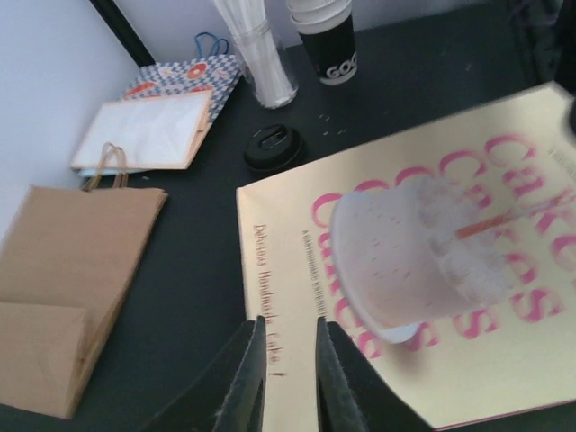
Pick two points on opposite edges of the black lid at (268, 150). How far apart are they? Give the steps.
Real size ≈ 8.2 cm
Opposite edges: (244, 159), (301, 140)
Apparent size = sqrt((301 - 244)^2 + (159 - 140)^2) = 60 px
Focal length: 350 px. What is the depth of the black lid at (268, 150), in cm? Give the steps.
Distance from the camera = focal length * real size / apparent size = 350 * 8.2 / 60 = 47.8 cm
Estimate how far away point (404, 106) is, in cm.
47.6
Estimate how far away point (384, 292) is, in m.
0.231
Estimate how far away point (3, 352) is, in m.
0.434
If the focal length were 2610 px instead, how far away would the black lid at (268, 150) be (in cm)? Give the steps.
Distance from the camera = focal length * real size / apparent size = 2610 * 8.2 / 60 = 356.7 cm
